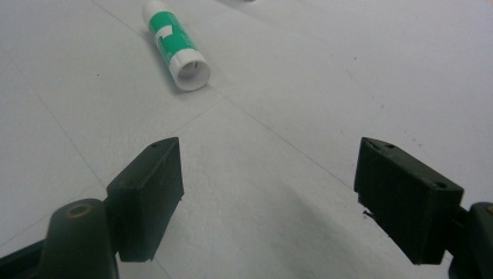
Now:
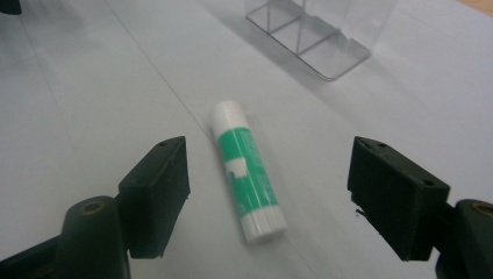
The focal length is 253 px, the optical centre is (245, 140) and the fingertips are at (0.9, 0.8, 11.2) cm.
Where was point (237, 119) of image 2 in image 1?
[164, 6]
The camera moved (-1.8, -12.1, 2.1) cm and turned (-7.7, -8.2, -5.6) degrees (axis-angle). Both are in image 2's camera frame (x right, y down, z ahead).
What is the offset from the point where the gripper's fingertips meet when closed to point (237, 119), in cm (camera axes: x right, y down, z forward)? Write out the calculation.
In image 1: (164, 6)
Lens distortion: small
Without the rotation = (164, 6) rotated by (7.7, 8.2, 5.6) degrees = (213, -42)
Disparity in y = -42 - 119 = -161 px
Pixels from centre = -42 - 140 = -182 px
Depth = (focal length * move down - pixels from centre * move ahead) / disparity = (253 * (-12.1) - (-182) * 2.1) / (-161) = (-3061.3 - (-382.2)) / (-161) = -2679.1 / (-161) = 16.6 cm
Right of the camera = (x - centre x) * depth / focal length = (237 - 245) * 16.6 / 253 = -0.5 cm
Down from the camera = (y - centre y) * depth / focal length = (119 - 140) * 16.6 / 253 = -1.4 cm
Offset = (right, down, depth) - fingertips = (-0.5, -1.4, 16.6) - (0.9, 0.8, 11.2) = (-1.4, -2.2, 5.4) cm
Between the fingers? no
